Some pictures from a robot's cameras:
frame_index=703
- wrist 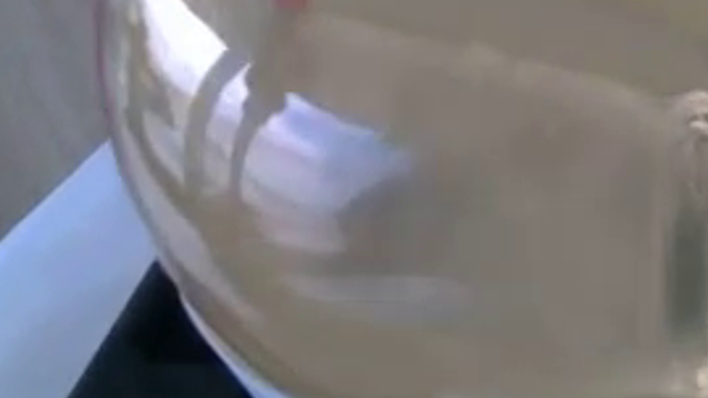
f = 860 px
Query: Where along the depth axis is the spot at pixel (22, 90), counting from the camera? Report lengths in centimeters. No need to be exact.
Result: Approximately 42 cm.
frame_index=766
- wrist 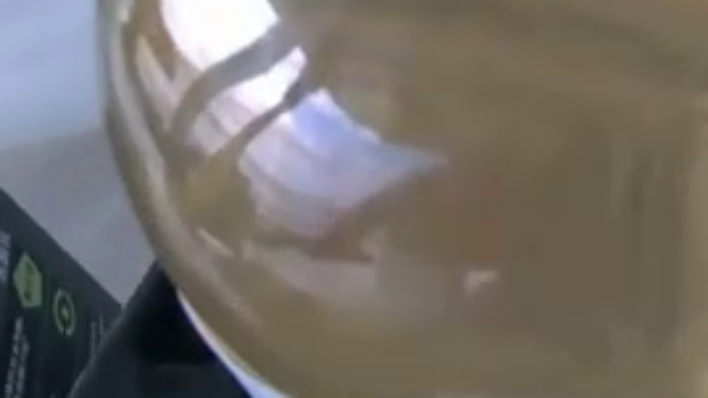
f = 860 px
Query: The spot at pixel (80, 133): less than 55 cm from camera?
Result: Yes.
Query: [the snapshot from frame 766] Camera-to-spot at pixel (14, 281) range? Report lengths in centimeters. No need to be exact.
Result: Approximately 14 cm.
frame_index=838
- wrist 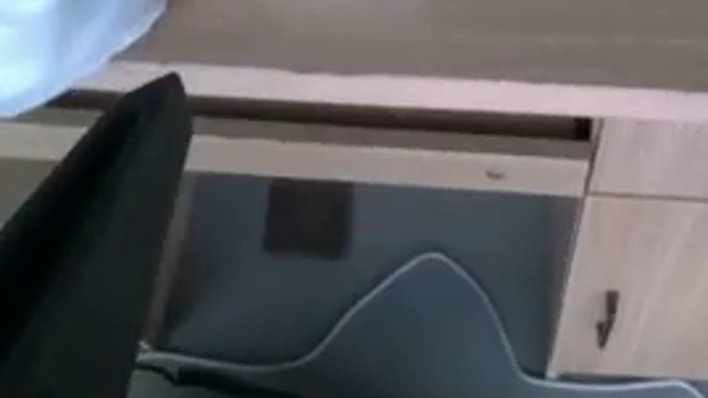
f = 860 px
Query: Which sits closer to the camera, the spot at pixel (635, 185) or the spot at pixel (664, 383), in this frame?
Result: The spot at pixel (635, 185).
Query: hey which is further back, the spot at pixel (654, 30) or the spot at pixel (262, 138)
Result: The spot at pixel (262, 138).
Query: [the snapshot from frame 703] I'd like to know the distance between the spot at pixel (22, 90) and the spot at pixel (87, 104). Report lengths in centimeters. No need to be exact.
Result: Approximately 4 cm.
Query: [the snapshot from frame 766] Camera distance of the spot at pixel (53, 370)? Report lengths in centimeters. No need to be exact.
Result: Approximately 15 cm.
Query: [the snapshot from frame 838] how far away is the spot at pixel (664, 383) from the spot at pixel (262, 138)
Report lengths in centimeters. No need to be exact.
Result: Approximately 69 cm.
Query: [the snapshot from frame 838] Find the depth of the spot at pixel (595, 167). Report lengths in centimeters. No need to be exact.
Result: Approximately 51 cm.
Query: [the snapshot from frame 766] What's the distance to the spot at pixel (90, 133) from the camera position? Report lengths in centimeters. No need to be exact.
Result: Approximately 22 cm.
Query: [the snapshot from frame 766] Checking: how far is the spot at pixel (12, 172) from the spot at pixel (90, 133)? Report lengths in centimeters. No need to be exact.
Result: Approximately 2 cm.
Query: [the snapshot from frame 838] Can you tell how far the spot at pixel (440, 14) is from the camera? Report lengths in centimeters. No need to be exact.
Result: Approximately 43 cm.
